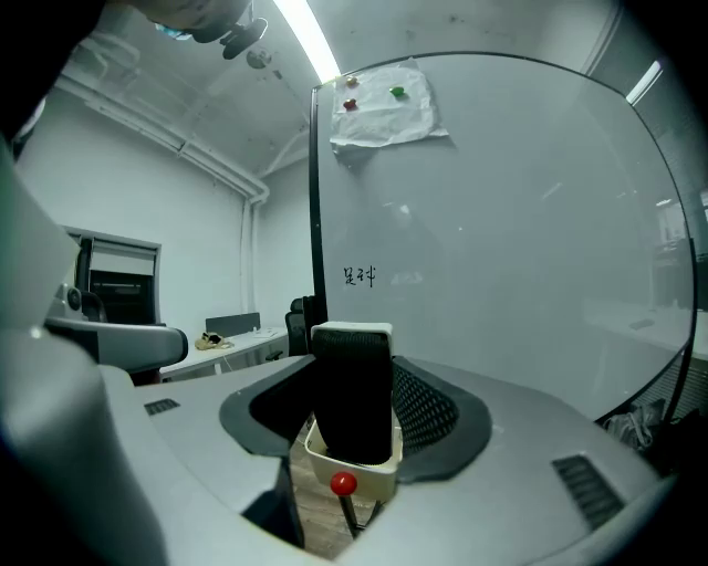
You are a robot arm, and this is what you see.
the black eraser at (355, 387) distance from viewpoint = 93 mm
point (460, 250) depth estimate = 193 mm
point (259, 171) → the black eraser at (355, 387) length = 3194 mm
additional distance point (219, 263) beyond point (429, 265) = 1648 mm
